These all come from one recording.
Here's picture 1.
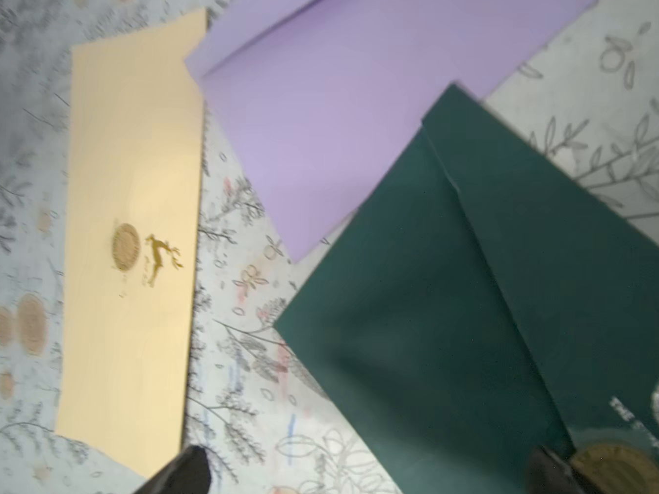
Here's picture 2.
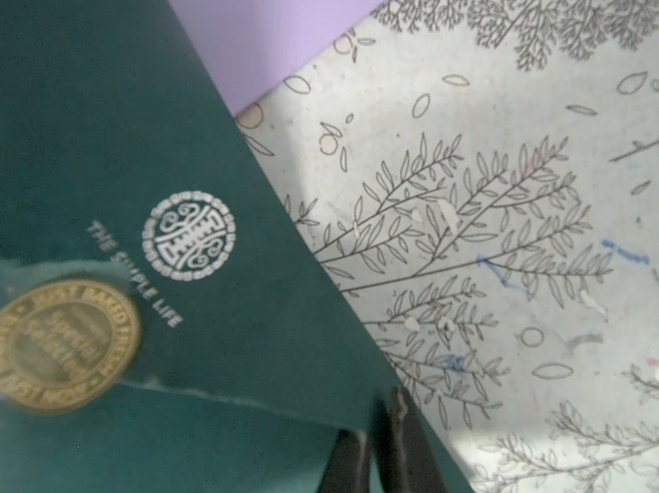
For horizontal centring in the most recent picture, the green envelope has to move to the right.
